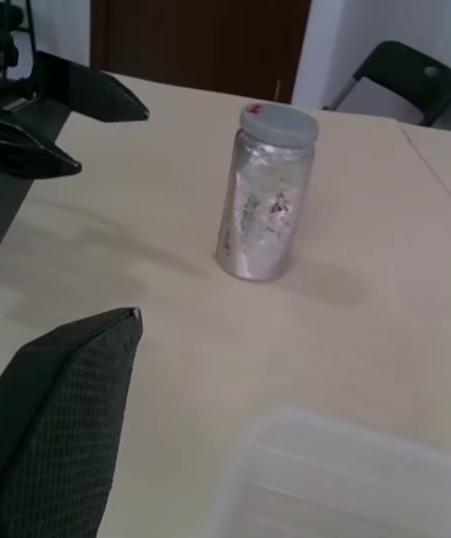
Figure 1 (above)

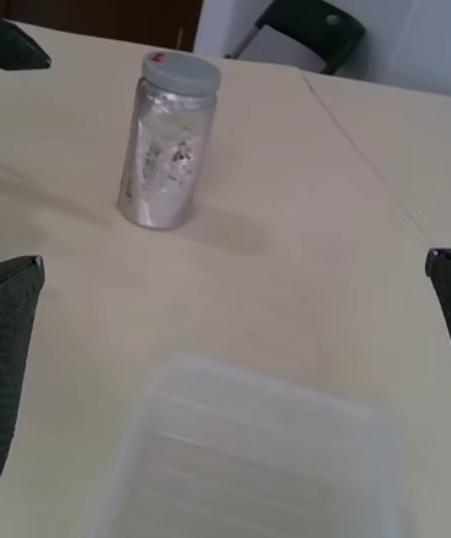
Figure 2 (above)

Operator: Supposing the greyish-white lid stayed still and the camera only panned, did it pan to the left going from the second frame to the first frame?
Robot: yes
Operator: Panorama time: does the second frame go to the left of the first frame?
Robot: no
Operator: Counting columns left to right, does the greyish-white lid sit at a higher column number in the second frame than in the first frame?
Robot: no
